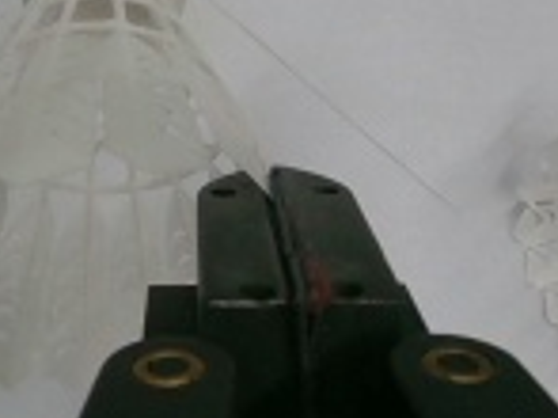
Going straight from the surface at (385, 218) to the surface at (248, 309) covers 14 cm.
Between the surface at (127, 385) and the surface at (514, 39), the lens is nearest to the surface at (127, 385).
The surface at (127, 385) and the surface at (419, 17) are 19 cm apart.
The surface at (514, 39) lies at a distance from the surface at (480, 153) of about 4 cm.
